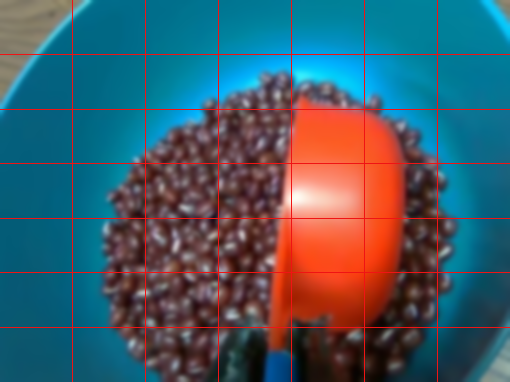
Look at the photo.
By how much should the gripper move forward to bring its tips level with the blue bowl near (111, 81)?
118mm
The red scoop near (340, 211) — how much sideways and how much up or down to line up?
11mm right, 16mm up
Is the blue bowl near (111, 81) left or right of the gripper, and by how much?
70mm left
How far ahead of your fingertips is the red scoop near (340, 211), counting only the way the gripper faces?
27mm
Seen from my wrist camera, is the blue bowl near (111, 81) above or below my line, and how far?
22mm up
